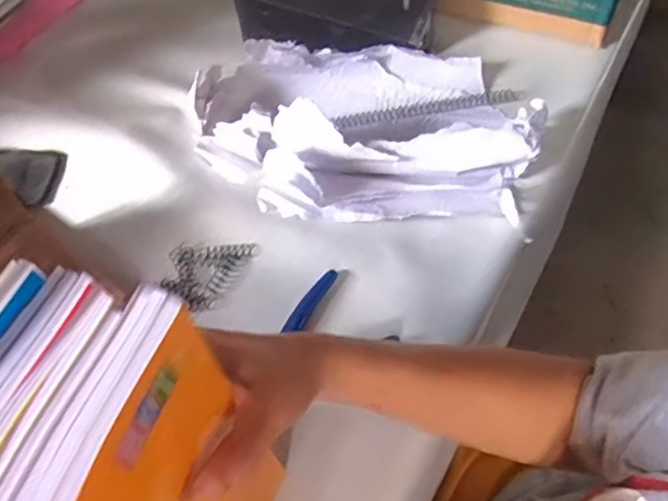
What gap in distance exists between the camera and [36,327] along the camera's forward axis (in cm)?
21.1

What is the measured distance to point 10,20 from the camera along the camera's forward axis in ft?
2.294

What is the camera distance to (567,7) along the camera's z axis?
0.607m

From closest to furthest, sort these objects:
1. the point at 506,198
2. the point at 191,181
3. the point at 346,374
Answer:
1. the point at 346,374
2. the point at 506,198
3. the point at 191,181

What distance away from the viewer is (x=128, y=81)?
65.2 centimetres

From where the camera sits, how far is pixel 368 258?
0.500m

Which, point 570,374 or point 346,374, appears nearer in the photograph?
point 346,374

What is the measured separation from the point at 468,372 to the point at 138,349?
0.215 meters

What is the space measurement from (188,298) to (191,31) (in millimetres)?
343

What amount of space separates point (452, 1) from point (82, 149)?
42.9 cm

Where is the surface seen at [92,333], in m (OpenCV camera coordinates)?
(-0.085, 0.029, 0.208)

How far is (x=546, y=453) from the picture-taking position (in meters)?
0.367

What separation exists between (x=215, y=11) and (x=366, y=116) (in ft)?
0.784

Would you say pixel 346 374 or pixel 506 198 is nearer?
pixel 346 374

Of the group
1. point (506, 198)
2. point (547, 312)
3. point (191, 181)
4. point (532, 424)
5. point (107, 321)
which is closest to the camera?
point (107, 321)

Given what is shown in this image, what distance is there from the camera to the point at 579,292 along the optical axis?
133.6cm

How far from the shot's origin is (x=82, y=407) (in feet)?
0.637

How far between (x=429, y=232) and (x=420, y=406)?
0.633 feet

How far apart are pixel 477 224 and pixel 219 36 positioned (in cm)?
36.2

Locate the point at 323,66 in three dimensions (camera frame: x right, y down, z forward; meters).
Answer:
(-0.010, -0.184, 0.587)

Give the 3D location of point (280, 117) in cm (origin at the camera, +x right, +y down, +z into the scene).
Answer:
(-4.7, -11.7, 51.4)

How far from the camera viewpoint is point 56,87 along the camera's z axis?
653 mm

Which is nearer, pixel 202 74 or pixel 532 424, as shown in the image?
pixel 532 424
